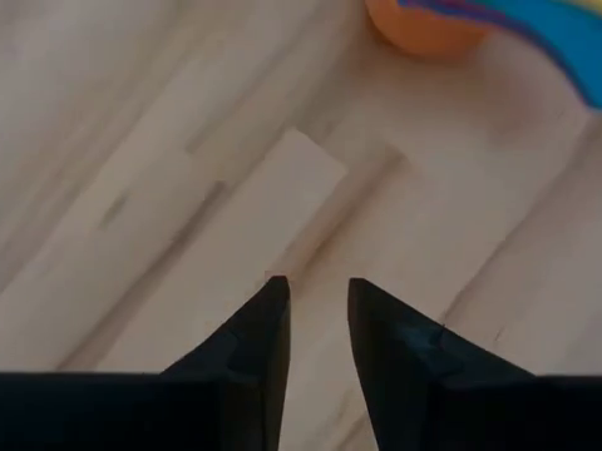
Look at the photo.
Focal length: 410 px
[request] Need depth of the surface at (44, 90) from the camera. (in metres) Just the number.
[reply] 0.230
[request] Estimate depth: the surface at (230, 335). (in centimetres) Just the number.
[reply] 7.0
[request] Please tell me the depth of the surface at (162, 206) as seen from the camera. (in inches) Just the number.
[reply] 9.0
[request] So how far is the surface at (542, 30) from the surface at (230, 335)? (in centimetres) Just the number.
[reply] 17.7
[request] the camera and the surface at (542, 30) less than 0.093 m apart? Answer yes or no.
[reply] No
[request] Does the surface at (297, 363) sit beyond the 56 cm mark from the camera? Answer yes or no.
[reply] No
